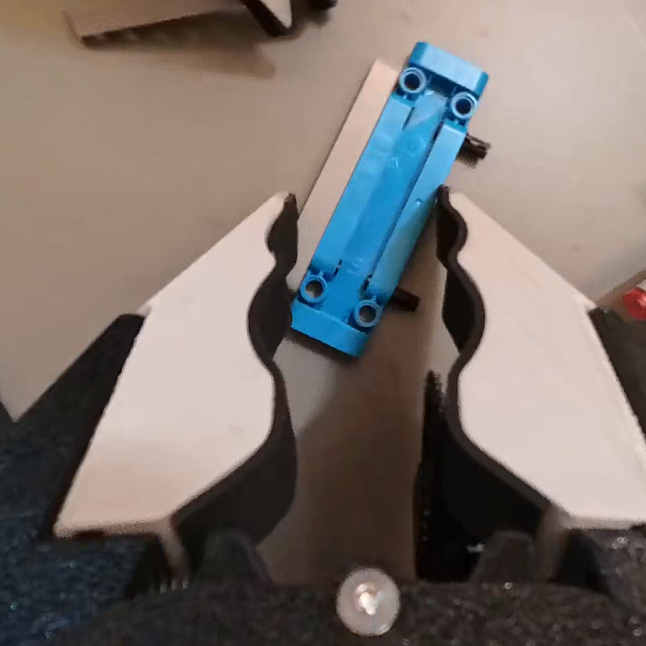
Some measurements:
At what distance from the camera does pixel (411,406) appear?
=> Approx. 15.8 cm.
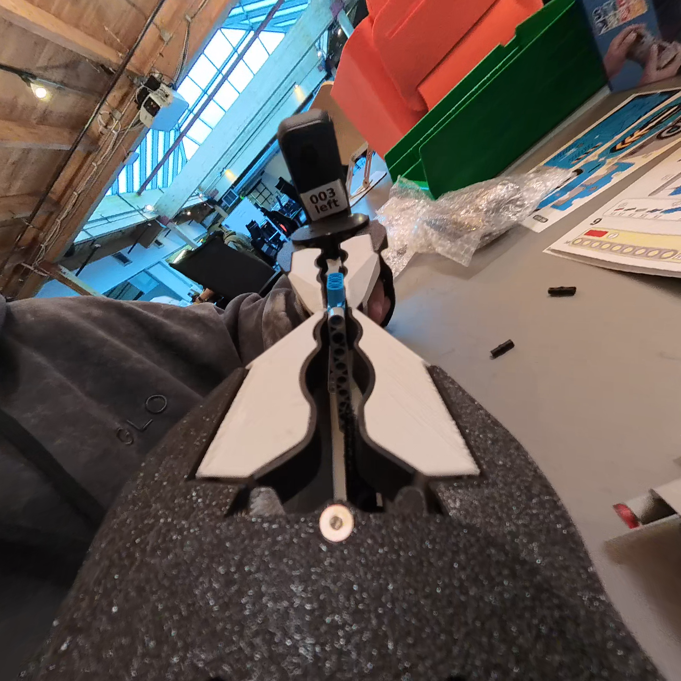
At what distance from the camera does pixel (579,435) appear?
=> Approx. 14.6 cm.
